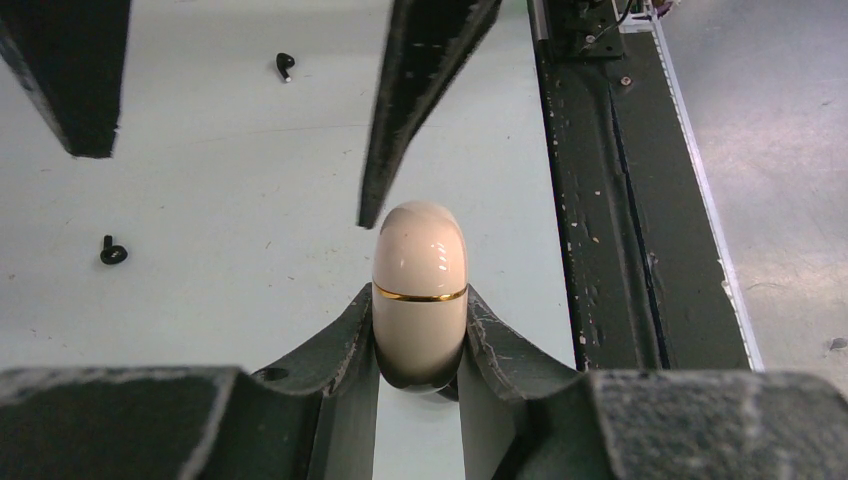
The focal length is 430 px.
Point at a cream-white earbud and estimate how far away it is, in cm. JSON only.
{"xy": [419, 287], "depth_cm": 9.2}
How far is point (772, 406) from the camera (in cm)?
3.1
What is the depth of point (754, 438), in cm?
3.0
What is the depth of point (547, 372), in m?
0.075
